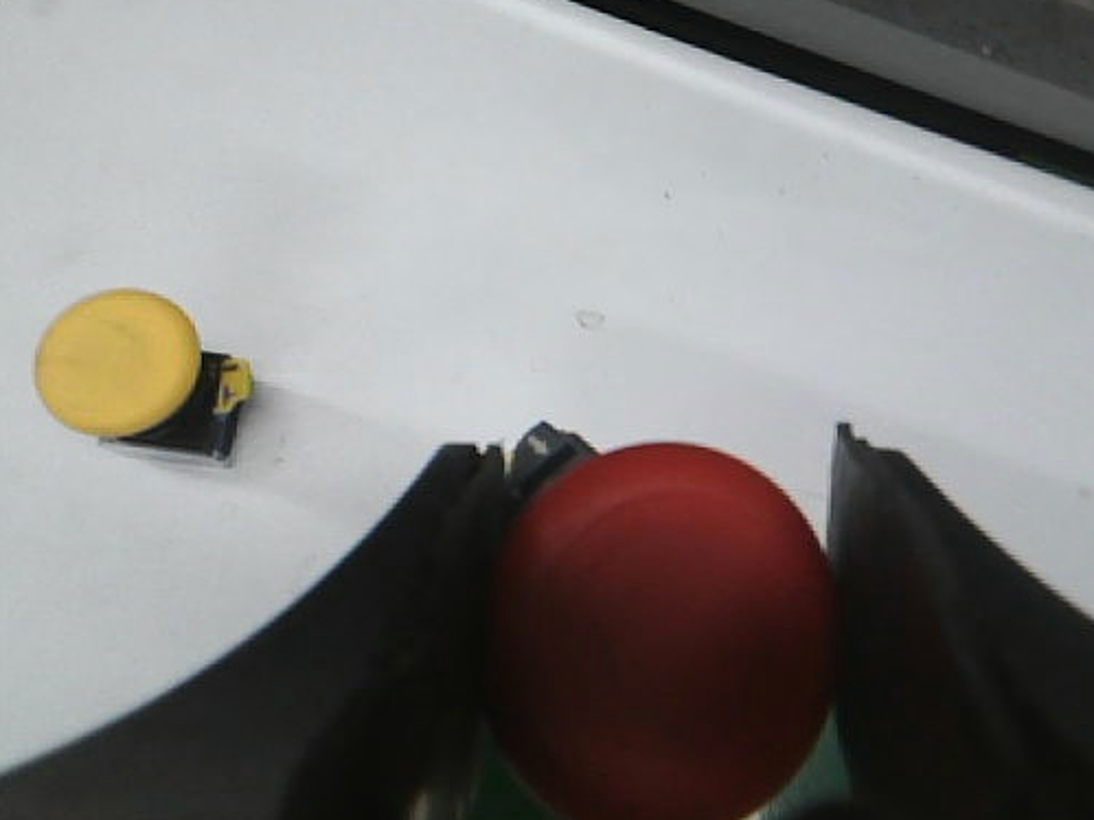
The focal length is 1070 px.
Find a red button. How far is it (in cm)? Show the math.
Location: (661, 661)
Edges: (485, 628), (831, 645)
Size in the image = √((831 − 485)² + (645 − 628)²) = 346 px
Real size ≈ 3.5 cm
Distance from the camera = focal length × real size / size in the image = 1070 × 3.5 / 346 = 10.8 cm
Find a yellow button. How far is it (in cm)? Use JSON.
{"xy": [128, 371], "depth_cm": 26.9}
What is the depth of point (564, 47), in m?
0.40
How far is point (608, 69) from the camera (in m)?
0.40
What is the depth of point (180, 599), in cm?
31.9
